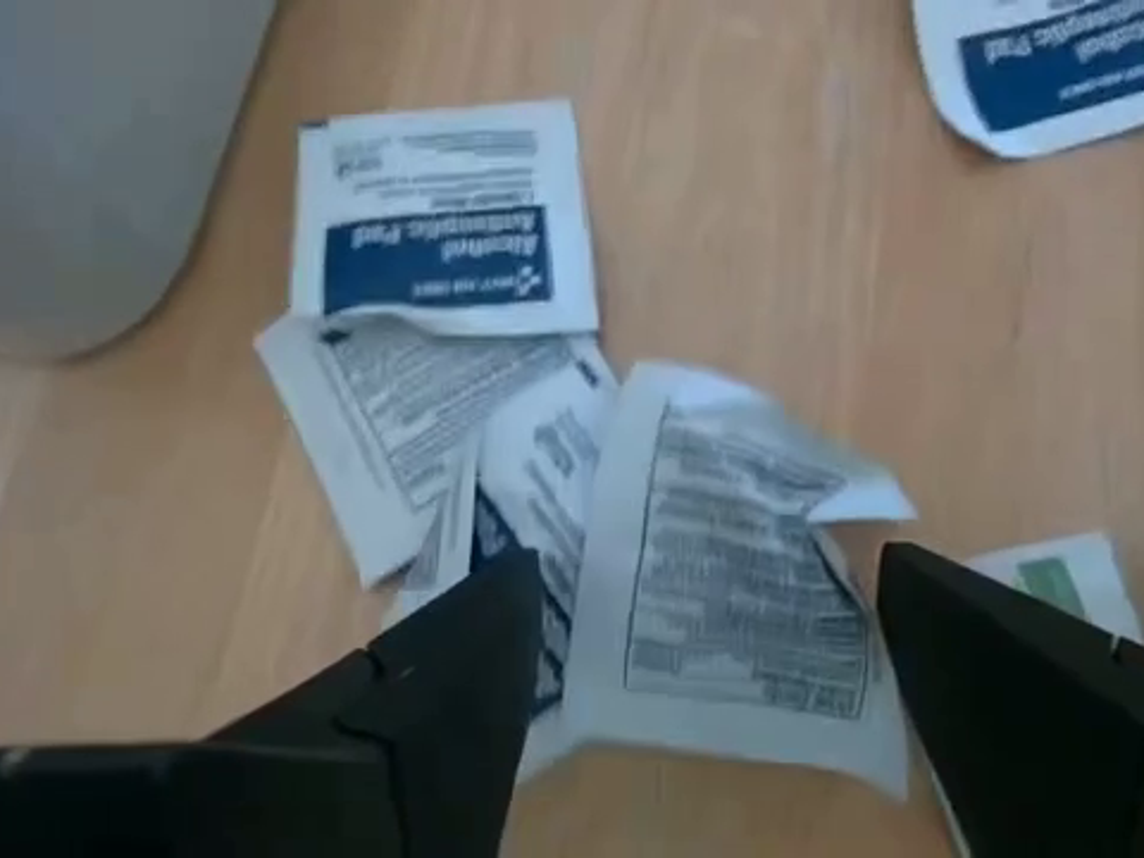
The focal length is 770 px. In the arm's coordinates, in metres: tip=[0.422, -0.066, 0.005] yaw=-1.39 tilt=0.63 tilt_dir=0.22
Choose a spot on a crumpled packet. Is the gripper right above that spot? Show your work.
Crumpled packet: at (735, 573)
Going straight down, the gripper lands at: (703, 572)
Error right in the image ≈ 0.005 m
Error up in the image ≈ 0.000 m
Image right, in the arm's axes = (cos(yaw), sin(yaw)) = (cos(-1.39), sin(-1.39)) = (0.180, -0.984)
Image up, in the arm's axes = (-sin(yaw), cos(yaw)) = (0.984, 0.180)
Move = error right · image right + error up · image up = 0.005 · (0.180, -0.984) + 0.000 · (0.984, 0.180) = (0.001, -0.005) m
Target = tip + move = (0.422, -0.066) + (0.001, -0.005) = (0.423, -0.071) m
Length of the move = √(0.001² + (-0.005)²) = 0.005 m
Lined up (within 0.02 m)? 0.005 < 0.02, so yes
